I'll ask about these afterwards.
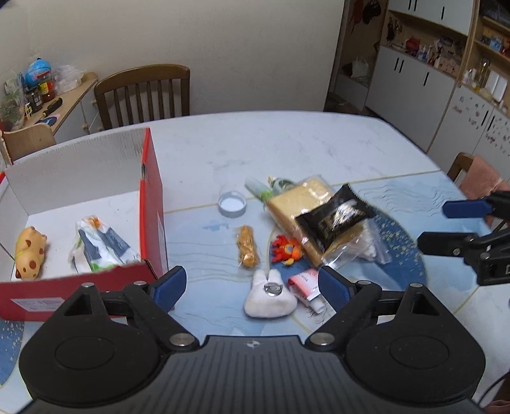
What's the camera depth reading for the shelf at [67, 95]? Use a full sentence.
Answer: The z-distance from the camera to the shelf at [67, 95] is 65.2 centimetres.
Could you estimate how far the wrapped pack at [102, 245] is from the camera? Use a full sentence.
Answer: The wrapped pack at [102, 245] appears at a camera distance of 22.6 centimetres.
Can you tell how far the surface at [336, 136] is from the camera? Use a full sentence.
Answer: From the lens, the surface at [336, 136] is about 52.7 centimetres away.
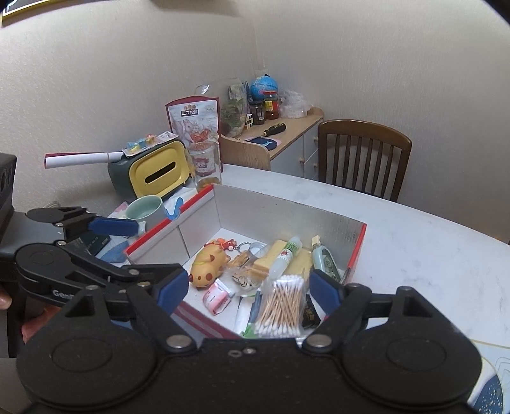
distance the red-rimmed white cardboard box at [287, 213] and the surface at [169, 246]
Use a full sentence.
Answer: The 3D distance between the red-rimmed white cardboard box at [287, 213] and the surface at [169, 246] comes to 20.0 centimetres.
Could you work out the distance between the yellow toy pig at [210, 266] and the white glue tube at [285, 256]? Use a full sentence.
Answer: The straight-line distance between the yellow toy pig at [210, 266] and the white glue tube at [285, 256] is 12.9 centimetres.
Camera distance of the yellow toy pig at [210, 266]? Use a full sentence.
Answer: Along the camera's viewing axis, the yellow toy pig at [210, 266] is 36.2 centimetres out.
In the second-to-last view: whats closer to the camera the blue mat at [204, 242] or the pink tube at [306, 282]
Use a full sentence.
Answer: Comparing how far the blue mat at [204, 242] and the pink tube at [306, 282] are from the camera, the nearer is the pink tube.
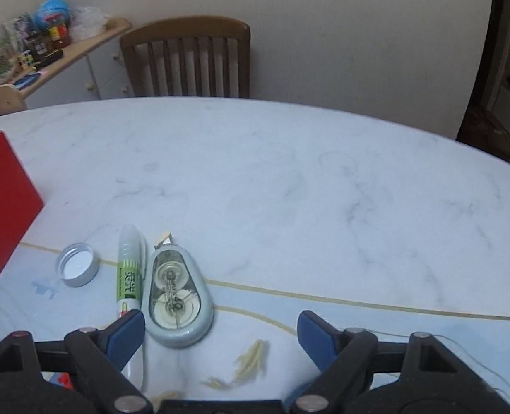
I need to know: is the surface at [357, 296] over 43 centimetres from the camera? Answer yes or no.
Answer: No
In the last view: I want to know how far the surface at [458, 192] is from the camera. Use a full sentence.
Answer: The range from the camera to the surface at [458, 192] is 31.3 centimetres.
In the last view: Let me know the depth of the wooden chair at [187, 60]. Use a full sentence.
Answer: The distance between the lens and the wooden chair at [187, 60] is 100.8 centimetres.
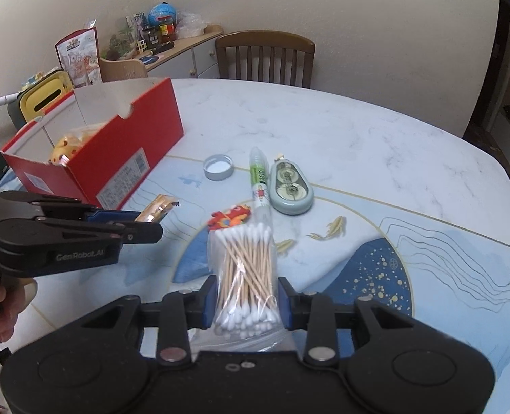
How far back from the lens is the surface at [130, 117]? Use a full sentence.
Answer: Seen from the camera, the surface at [130, 117] lies at a depth of 27.7 centimetres.
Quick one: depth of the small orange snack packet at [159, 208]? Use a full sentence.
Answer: The range from the camera to the small orange snack packet at [159, 208] is 22.1 centimetres.
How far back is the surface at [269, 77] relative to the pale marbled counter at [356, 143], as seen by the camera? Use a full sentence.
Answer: Along the optical axis, the surface at [269, 77] is offset behind the pale marbled counter at [356, 143] by 72.5 centimetres.
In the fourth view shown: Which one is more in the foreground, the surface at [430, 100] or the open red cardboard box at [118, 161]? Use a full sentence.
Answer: When the surface at [430, 100] and the open red cardboard box at [118, 161] are compared by distance to the camera, the closer is the open red cardboard box at [118, 161].
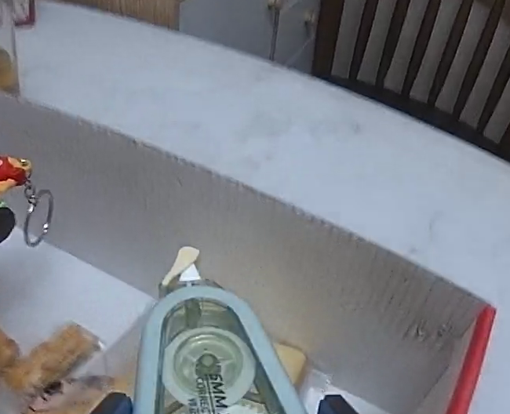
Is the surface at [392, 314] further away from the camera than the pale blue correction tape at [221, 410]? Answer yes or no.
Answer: Yes
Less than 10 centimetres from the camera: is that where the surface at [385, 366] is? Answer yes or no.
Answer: No
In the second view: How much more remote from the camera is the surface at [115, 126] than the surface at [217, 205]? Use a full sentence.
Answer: The additional distance from the camera to the surface at [115, 126], beyond the surface at [217, 205], is 12.5 centimetres.
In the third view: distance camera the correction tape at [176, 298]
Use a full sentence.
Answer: The estimated depth of the correction tape at [176, 298] from the camera is 20.7 centimetres.
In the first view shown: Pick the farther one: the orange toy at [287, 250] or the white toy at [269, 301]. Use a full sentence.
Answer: Comparing how far the orange toy at [287, 250] and the white toy at [269, 301] are from the camera, the farther is the orange toy.
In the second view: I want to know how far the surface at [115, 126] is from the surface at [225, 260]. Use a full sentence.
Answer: The surface at [225, 260] lies at a distance from the surface at [115, 126] of about 53.3 centimetres.
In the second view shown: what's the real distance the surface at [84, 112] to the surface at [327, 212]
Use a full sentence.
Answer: The straight-line distance between the surface at [84, 112] and the surface at [327, 212] is 65.0 centimetres.
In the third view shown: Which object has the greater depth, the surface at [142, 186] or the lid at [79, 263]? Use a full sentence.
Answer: Between the surface at [142, 186] and the lid at [79, 263], the object deeper in the scene is the surface at [142, 186].
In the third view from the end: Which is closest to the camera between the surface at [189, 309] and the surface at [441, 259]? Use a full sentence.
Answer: Of the surface at [189, 309] and the surface at [441, 259], the one in front from the camera's view is the surface at [189, 309].
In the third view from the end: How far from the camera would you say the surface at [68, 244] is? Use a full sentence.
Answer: The surface at [68, 244] sits 25.8 centimetres from the camera.
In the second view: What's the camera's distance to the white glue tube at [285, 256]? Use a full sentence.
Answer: By my estimate, the white glue tube at [285, 256] is 29.2 centimetres from the camera.
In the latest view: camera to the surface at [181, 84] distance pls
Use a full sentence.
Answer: The surface at [181, 84] appears at a camera distance of 47.8 centimetres.
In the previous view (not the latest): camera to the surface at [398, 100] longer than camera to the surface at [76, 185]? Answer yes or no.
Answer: Yes
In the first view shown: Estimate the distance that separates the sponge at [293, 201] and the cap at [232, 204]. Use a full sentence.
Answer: Measured in 3D, the distance from the sponge at [293, 201] to the cap at [232, 204] is 9.1 centimetres.
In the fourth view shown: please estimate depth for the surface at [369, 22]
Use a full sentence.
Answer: The distance from the camera to the surface at [369, 22] comes out to 77.5 centimetres.
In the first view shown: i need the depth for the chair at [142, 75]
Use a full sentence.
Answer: The z-distance from the camera to the chair at [142, 75] is 85.5 centimetres.
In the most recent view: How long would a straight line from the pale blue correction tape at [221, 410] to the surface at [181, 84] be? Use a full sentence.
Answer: The 3D distance between the pale blue correction tape at [221, 410] and the surface at [181, 84] comes to 37.8 centimetres.
